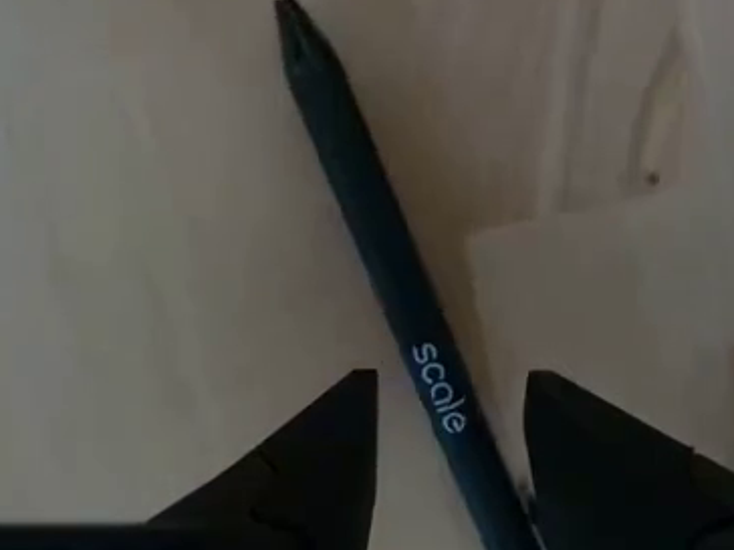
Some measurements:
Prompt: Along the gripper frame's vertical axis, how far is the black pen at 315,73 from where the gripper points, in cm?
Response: 5 centimetres up

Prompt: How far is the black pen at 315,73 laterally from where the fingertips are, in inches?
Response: 1 inch to the left

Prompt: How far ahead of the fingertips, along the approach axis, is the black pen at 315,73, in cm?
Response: 2 centimetres

